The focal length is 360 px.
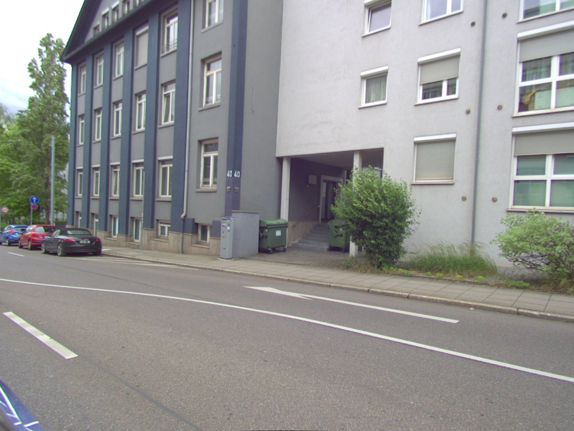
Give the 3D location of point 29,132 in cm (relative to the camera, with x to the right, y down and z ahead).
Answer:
(-2539, -794, 3519)

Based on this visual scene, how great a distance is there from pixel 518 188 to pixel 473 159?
1513mm

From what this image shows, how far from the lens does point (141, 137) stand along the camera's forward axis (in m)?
20.5

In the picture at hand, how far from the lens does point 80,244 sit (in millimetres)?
16781

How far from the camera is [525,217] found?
899 centimetres

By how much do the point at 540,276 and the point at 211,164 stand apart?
42.7 ft

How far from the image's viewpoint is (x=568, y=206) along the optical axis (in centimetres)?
995

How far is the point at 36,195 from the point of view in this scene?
35679 mm

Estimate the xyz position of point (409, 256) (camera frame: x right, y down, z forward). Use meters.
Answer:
(4.32, 1.42, 12.61)

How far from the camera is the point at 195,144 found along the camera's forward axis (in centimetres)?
1697

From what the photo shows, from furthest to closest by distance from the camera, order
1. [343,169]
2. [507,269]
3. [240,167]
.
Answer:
[343,169]
[240,167]
[507,269]

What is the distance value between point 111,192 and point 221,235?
1188 centimetres

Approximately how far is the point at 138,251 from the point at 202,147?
22.6 feet

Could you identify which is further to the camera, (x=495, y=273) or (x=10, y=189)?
(x=10, y=189)

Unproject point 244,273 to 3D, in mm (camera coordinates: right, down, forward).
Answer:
(-1351, 1771, 11268)

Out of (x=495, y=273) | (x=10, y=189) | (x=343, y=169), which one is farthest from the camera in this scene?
(x=10, y=189)

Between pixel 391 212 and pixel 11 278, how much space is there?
10.4m

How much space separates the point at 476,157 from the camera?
1132 cm

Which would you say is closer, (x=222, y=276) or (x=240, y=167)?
(x=222, y=276)

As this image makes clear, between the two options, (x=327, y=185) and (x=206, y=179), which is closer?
(x=206, y=179)

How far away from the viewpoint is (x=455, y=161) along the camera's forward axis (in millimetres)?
11857

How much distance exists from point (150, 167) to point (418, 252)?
580 inches

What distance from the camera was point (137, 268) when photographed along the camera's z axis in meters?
12.6
